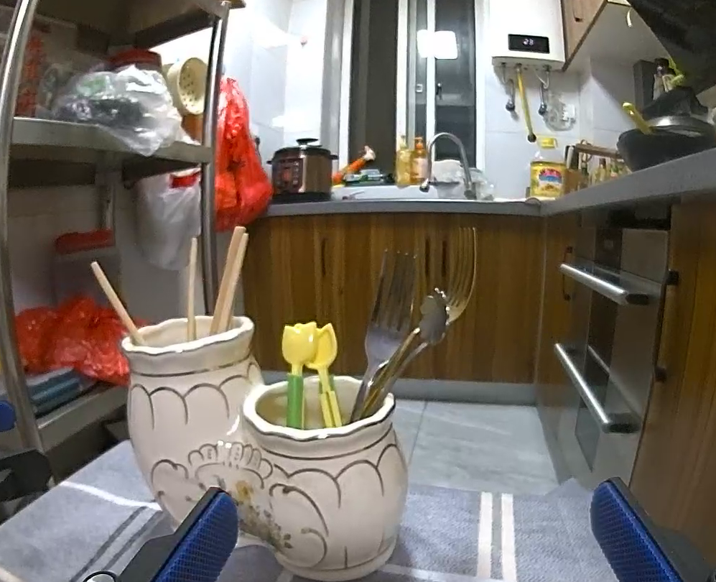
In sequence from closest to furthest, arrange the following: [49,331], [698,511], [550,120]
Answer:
[698,511] < [49,331] < [550,120]

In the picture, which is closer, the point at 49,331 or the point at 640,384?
the point at 640,384

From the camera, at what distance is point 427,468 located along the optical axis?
122.2 centimetres

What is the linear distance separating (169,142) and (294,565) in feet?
2.483

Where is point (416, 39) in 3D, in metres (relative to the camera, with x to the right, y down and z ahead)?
(0.268, -1.411, 2.167)

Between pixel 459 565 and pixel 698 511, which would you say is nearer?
pixel 459 565

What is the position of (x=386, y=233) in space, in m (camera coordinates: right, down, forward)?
(0.104, -0.214, 1.647)

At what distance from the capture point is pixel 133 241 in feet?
3.812

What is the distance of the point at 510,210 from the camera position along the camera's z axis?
1.504 m

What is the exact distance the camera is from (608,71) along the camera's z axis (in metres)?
1.593

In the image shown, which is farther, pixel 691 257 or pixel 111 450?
pixel 691 257

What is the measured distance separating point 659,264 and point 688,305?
0.112 m

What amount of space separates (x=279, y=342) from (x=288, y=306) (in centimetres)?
16.2

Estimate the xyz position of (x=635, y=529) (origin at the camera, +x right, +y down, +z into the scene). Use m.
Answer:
(0.057, 0.048, 0.068)

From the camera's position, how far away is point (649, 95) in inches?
57.74

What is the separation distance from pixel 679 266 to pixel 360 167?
1976 millimetres

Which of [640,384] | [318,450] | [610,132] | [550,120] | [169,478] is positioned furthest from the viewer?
[550,120]

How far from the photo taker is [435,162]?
6.770 ft

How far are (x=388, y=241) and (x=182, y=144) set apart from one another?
96.5 centimetres

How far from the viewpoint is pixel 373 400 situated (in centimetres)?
23.1

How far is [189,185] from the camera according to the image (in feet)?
3.568

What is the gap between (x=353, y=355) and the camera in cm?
175.2

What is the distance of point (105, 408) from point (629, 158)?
4.164ft
